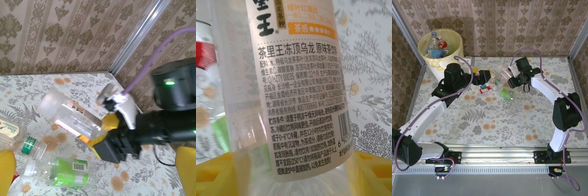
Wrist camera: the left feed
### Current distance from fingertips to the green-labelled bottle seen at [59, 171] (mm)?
280 millimetres

